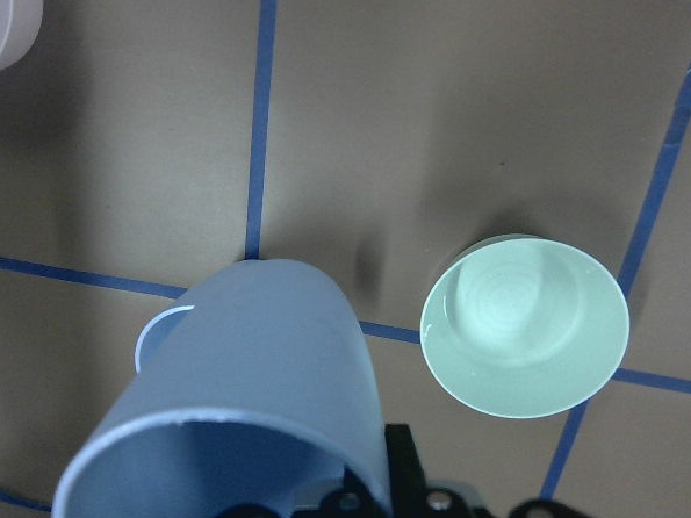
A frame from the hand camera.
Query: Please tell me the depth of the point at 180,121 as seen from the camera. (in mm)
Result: Depth: 348 millimetres.
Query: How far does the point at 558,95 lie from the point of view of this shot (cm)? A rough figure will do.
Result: Around 31 centimetres.
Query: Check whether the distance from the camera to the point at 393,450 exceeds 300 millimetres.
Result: No
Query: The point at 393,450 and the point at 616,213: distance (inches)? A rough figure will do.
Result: Close to 10 inches.
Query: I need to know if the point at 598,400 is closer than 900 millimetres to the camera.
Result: Yes
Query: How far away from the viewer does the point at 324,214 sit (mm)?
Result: Estimated at 357 millimetres.
